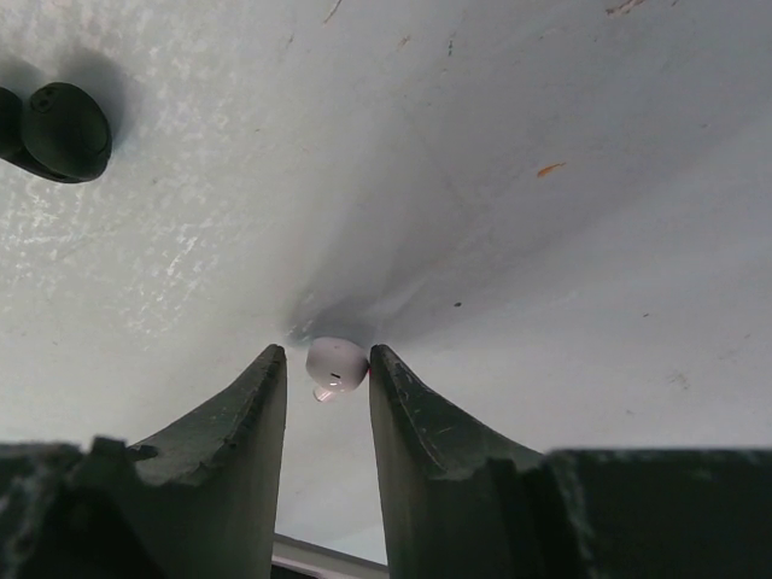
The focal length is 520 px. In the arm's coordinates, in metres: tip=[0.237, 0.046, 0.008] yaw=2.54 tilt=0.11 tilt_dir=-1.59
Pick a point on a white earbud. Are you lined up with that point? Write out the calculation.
White earbud: pixel (337, 364)
Going straight down, the gripper lands at: (324, 352)
Gap right in the picture ≈ 0.004 m
Gap up in the picture ≈ 0.003 m
Picture right, in the arm's axes = (cos(yaw), sin(yaw)) = (cos(2.54), sin(2.54)) = (-0.824, 0.566)
Picture up, in the arm's axes = (-sin(yaw), cos(yaw)) = (-0.566, -0.824)
Move = gap right * picture right + gap up * picture up = 0.004 * (-0.824, 0.566) + 0.003 * (-0.566, -0.824) = (-0.005, 0.000) m
Goal = tip + move = (0.237, 0.046) + (-0.005, 0.000) = (0.232, 0.046) m
Distance to move = sqrt((-0.005)^2 + 0.000^2) = 0.005 m
Lined up (within 0.02 m)? 0.005 < 0.02, so yes
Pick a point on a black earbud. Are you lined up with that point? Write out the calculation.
Black earbud: pixel (41, 130)
Going straight down, the gripper lands at: (324, 352)
Gap right in the picture ≈ -0.050 m
Gap up in the picture ≈ 0.074 m
Picture right, in the arm's axes = (cos(yaw), sin(yaw)) = (cos(2.54), sin(2.54)) = (-0.824, 0.566)
Picture up, in the arm's axes = (-sin(yaw), cos(yaw)) = (-0.566, -0.824)
Move = gap right * picture right + gap up * picture up = -0.050 * (-0.824, 0.566) + 0.074 * (-0.566, -0.824) = (-0.001, -0.089) m
Goal = tip + move = (0.237, 0.046) + (-0.001, -0.089) = (0.236, -0.043) m
Distance to move = sqrt((-0.001)^2 + (-0.089)^2) = 0.089 m
Lined up (within 0.02 m)? 0.089 >= 0.02, so no
